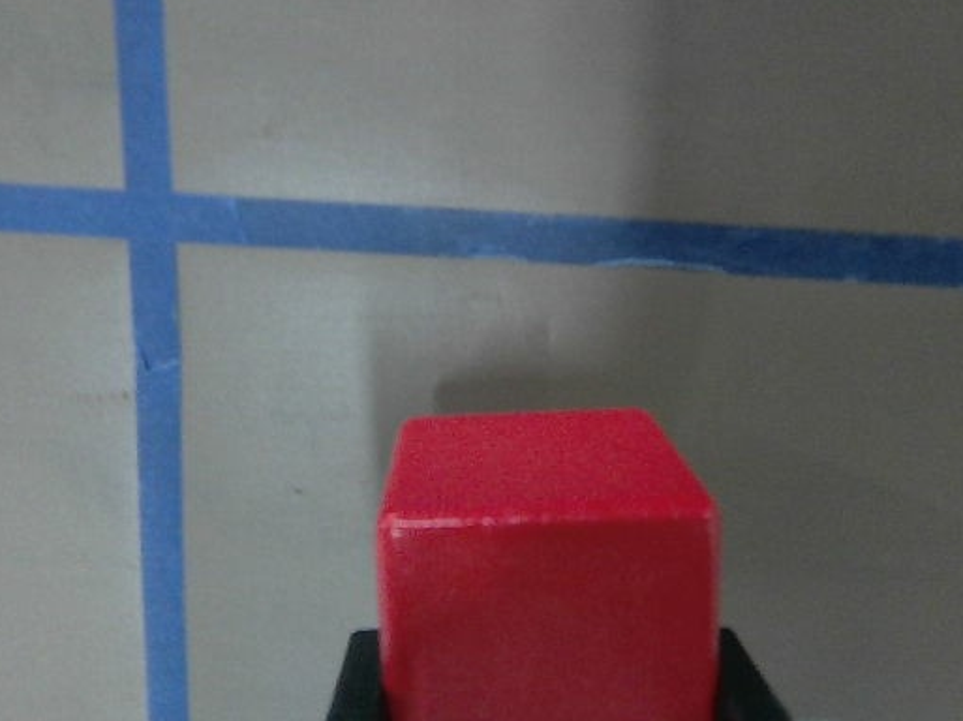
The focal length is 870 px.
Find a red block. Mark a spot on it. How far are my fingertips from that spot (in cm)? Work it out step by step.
Where the fingertips would meet: at (540, 676), depth: about 16.0 cm
Red block: at (549, 543), depth: about 12.8 cm
Ahead = object depth - fingertip depth = 12.8 - 16.0 = -3.2 cm
Right of the fingertips: about -0.1 cm
Down from the fingertips: about -3.1 cm
Straight-line distance = sqrt(ahead^2 + right^2 + down^2) = sqrt((-3.2)^2 + (-0.1)^2 + (-3.1)^2) = 4.5 cm
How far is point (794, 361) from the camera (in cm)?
18.4
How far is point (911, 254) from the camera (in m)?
0.178
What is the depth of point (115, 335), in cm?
19.0
